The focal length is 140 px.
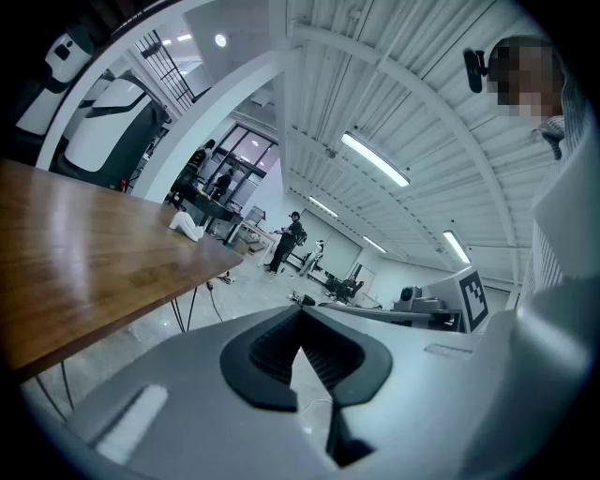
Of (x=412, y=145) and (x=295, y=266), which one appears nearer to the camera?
(x=412, y=145)

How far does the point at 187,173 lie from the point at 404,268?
6.40 m

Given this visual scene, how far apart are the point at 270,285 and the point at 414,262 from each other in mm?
4522

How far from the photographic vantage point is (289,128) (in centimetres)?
235.6

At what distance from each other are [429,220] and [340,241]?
280.1 centimetres

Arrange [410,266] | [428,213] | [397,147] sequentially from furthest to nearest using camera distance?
[410,266]
[428,213]
[397,147]

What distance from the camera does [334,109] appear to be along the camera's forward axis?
1.61 meters

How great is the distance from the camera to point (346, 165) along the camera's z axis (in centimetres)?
252.2

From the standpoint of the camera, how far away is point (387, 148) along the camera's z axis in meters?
1.71

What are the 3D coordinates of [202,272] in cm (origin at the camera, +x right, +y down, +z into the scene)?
(-30.9, 11.1, 39.5)

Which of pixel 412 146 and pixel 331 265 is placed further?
pixel 331 265

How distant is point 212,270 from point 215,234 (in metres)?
1.84

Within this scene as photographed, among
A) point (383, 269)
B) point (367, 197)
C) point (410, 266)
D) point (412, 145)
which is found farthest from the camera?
point (383, 269)

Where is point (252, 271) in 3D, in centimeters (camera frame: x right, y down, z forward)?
(-96.8, 69.7, 279.2)

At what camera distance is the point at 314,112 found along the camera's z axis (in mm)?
1822

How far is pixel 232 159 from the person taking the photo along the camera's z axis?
19.026 feet

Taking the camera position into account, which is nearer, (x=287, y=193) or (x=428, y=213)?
(x=428, y=213)

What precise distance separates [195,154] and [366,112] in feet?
10.15

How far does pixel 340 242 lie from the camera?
4789 mm

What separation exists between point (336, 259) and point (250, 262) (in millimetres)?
2847

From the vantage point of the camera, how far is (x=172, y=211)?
2.160ft

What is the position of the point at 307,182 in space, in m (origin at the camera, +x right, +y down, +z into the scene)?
(0.251, -1.678, 4.112)

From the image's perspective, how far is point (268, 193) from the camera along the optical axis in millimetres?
5052
